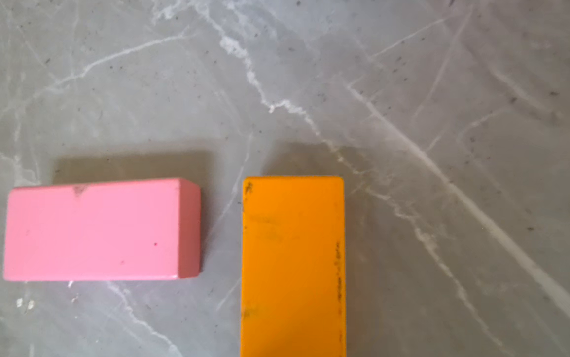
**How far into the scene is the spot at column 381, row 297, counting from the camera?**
9.9 centimeters

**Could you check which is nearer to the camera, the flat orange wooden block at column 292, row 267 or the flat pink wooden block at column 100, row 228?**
the flat orange wooden block

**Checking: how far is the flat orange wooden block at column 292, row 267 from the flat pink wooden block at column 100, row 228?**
6.4 centimeters

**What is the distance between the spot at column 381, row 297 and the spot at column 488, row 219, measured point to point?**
3.8 centimeters

